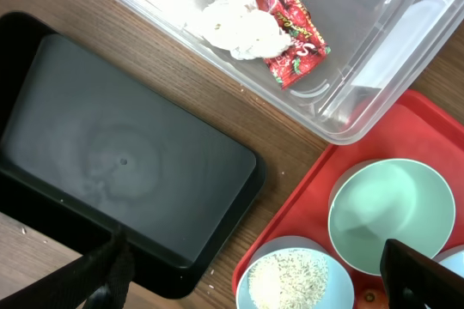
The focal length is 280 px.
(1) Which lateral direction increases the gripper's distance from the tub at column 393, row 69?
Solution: left
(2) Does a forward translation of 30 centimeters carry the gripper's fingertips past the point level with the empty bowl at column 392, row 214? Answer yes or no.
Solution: Yes.
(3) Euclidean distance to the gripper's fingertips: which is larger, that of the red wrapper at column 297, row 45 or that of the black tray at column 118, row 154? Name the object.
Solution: black tray
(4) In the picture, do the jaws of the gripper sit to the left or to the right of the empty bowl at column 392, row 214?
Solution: left
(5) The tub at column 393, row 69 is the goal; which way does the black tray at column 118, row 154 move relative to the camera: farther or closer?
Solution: closer
